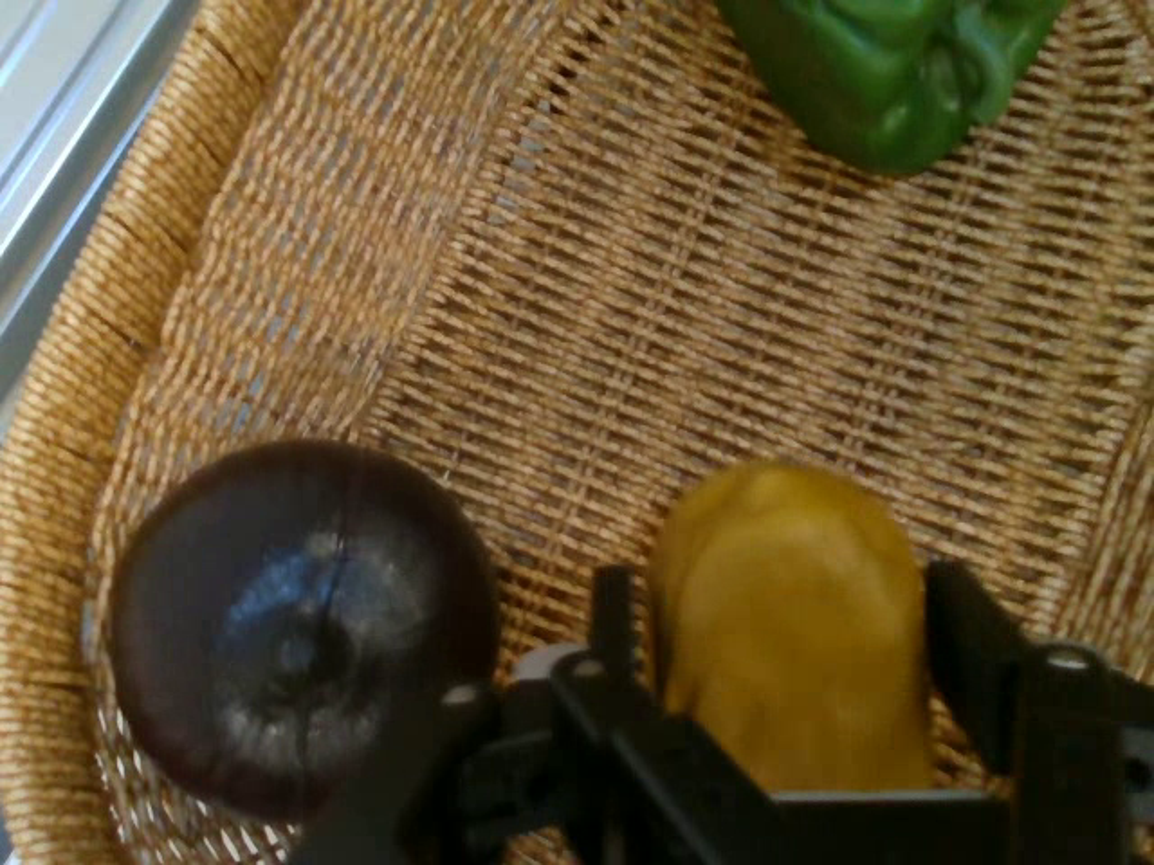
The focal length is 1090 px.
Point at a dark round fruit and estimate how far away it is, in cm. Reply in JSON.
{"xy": [298, 622], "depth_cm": 21.1}
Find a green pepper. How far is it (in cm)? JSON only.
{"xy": [886, 63], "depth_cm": 22.9}
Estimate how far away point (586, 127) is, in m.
0.28
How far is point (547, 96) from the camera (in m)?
0.29
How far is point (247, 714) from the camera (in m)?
0.21
